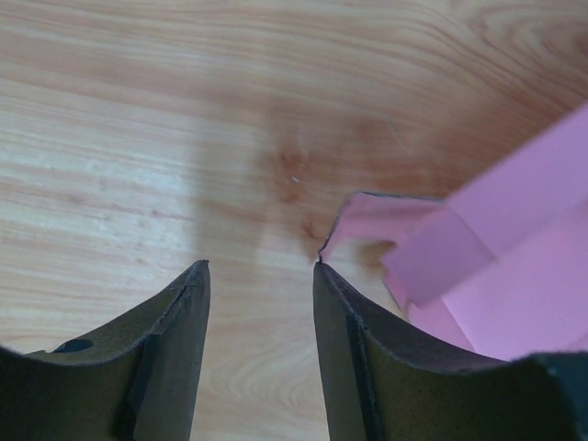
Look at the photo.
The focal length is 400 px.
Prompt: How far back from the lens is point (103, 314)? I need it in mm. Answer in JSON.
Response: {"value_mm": 193}

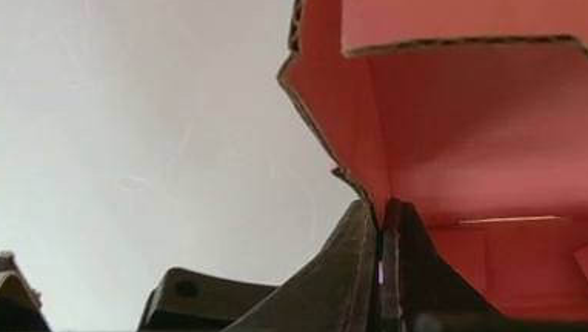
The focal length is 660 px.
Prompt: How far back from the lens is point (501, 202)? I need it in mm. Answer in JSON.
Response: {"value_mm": 183}

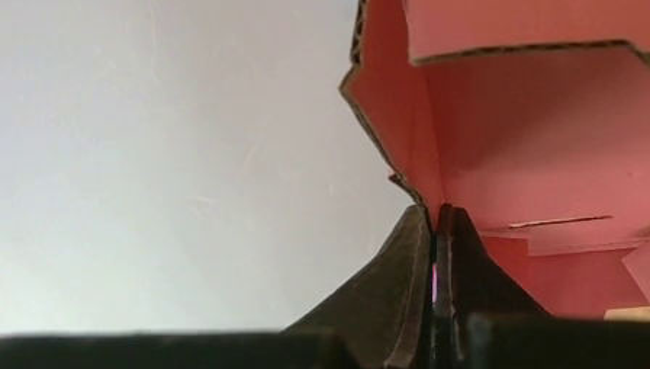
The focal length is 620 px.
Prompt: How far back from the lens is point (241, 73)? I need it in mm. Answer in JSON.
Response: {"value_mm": 602}

